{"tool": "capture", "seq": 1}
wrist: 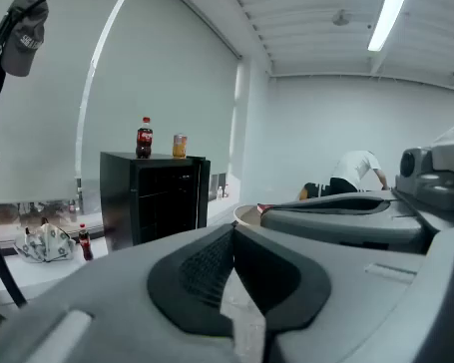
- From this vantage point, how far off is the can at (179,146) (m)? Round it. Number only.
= 0.7
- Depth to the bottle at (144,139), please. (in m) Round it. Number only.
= 0.5
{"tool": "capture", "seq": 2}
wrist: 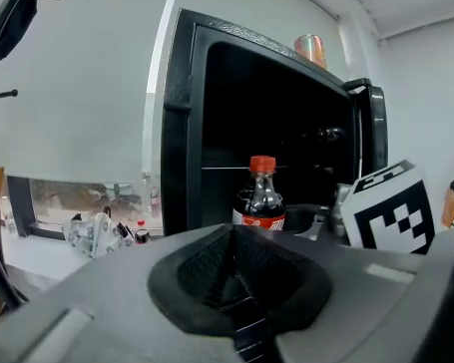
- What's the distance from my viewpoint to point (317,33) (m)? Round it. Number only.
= 0.8
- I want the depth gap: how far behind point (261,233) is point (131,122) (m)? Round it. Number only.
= 0.5
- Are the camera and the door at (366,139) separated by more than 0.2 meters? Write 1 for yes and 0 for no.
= 1
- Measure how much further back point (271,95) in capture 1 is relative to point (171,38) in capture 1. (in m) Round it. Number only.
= 1.7
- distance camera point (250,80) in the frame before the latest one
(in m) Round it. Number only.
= 1.9
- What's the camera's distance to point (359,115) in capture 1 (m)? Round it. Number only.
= 2.0
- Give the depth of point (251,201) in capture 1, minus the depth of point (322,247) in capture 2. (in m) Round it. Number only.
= 2.6
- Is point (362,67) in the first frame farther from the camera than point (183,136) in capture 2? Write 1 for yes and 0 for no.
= 1
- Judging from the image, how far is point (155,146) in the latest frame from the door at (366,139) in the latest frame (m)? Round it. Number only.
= 0.7
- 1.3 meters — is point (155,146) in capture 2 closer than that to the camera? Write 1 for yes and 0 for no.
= 1
